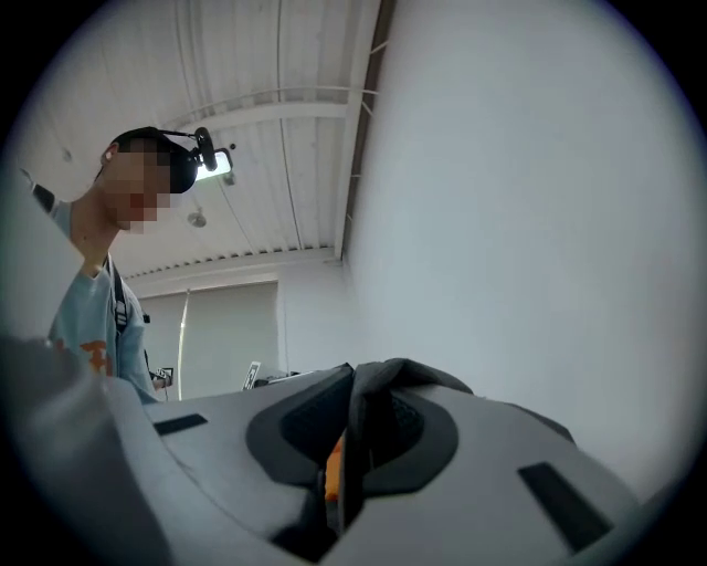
Say how much deeper the point at (347, 269) sits than the point at (347, 356). Reply in plain English.
Answer: By about 1.7 feet.
At what distance from the camera does the point at (461, 210) appear? Reply in plain English.
Answer: About 1.6 feet.
What's the depth of the point at (363, 268) in this frame? Reply in plain English.
Answer: It's 5.7 feet away.
